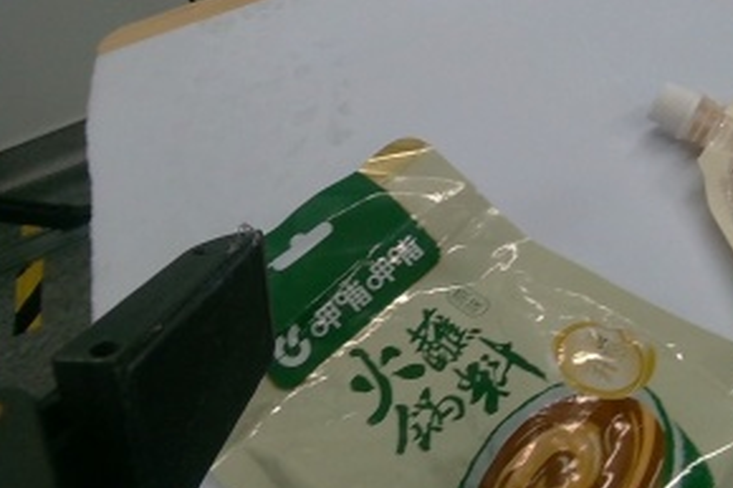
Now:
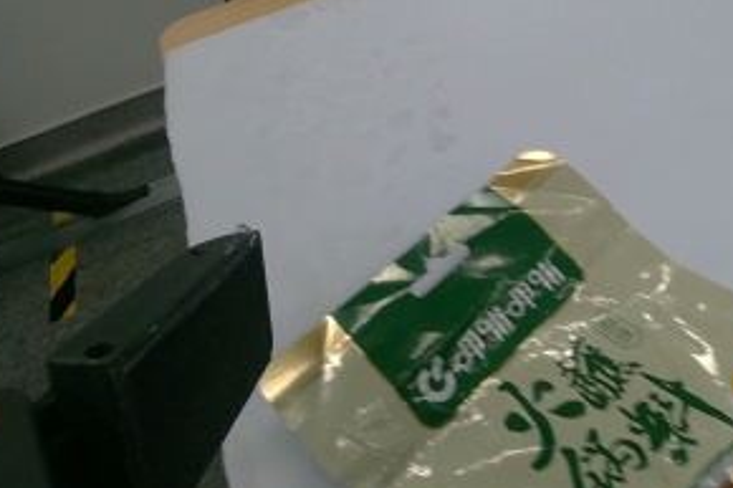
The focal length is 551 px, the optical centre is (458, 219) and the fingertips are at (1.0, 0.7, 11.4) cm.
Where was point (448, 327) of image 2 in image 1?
[307, 298]
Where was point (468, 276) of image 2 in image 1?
[330, 252]
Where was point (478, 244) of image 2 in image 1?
[342, 222]
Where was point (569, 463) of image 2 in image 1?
[400, 418]
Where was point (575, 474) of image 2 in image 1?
[402, 426]
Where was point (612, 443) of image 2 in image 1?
[440, 399]
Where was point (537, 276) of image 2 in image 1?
[397, 252]
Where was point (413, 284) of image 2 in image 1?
[275, 259]
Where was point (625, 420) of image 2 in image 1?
[456, 379]
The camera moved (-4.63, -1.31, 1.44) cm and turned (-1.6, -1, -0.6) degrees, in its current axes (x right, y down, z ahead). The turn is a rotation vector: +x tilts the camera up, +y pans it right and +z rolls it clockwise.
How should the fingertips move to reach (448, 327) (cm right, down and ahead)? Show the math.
In image 1: (307, 298)
Lens distortion: small
Corrected for the turn = (307, 298) rotated by (1.6, 1, 0.6) degrees = (317, 281)
Disparity in x = 317 - 448 = -131 px
Pixels from centre = 317 - 458 = -141 px
Depth = (focal length * move right - pixels from centre * move ahead) / disparity = (551 * (-4.63) - (-141) * 1.44) / (-131) = (-2551.13 - (-203.04)) / (-131) = -2348.09 / (-131) = 17.9 cm
Right of the camera = (x - centre x) * depth / focal length = (448 - 458) * 17.9 / 551 = -0.3 cm
Down from the camera = (y - centre y) * depth / focal length = (327 - 219) * 17.9 / 551 = 3.5 cm
From the fingertips = (right, down, depth) - fingertips = (-0.3, 3.5, 17.9) - (1.0, 0.7, 11.4) = (-1.3, 2.8, 6.5) cm
Between the fingers? no
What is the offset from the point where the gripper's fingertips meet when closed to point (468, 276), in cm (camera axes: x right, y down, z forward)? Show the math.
In image 1: (330, 252)
Lens distortion: small
Corrected for the turn = (330, 252) rotated by (1.6, 1, 0.6) degrees = (340, 235)
Disparity in x = 340 - 468 = -128 px
Pixels from centre = 340 - 458 = -118 px
Depth = (focal length * move right - pixels from centre * move ahead) / disparity = (551 * (-4.63) - (-118) * 1.44) / (-128) = (-2551.13 - (-169.92)) / (-128) = -2381.21 / (-128) = 18.6 cm
Right of the camera = (x - centre x) * depth / focal length = (468 - 458) * 18.6 / 551 = 0.3 cm
Down from the camera = (y - centre y) * depth / focal length = (276 - 219) * 18.6 / 551 = 1.9 cm
From the fingertips = (right, down, depth) - fingertips = (0.3, 1.9, 18.6) - (1.0, 0.7, 11.4) = (-0.7, 1.2, 7.2) cm
Between the fingers? no
